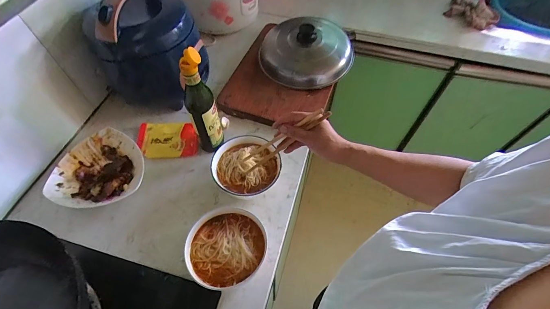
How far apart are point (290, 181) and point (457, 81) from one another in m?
0.820

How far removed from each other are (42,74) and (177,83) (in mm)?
284

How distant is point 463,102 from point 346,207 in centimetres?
74.1

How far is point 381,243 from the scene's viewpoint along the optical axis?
0.979ft

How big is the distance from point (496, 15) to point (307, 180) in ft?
3.348

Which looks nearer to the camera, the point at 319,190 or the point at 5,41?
the point at 5,41

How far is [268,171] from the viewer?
1.947ft

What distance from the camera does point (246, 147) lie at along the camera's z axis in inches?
24.29

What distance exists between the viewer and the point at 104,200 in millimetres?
583

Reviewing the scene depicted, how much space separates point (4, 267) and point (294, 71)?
70.7 cm

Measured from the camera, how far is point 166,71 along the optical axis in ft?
2.149

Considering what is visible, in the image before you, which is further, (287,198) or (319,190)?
(319,190)

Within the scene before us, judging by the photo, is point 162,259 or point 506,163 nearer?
point 506,163

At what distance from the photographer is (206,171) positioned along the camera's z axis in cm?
65.5

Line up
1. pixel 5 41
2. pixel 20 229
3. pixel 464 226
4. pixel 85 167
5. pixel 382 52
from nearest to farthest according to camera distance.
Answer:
1. pixel 464 226
2. pixel 20 229
3. pixel 5 41
4. pixel 85 167
5. pixel 382 52

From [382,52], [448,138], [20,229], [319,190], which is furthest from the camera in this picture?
[319,190]

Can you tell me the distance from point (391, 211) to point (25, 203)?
1509 mm

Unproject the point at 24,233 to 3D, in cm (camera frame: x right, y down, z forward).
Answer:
(-39.5, 12.4, 44.2)

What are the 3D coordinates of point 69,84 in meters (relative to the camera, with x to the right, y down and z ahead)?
(-0.498, -0.169, 0.677)

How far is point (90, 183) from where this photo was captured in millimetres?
629

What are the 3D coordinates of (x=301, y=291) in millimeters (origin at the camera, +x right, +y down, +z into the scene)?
(121, 634, 1284)

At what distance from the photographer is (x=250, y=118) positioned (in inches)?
28.93

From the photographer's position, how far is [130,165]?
0.641 metres
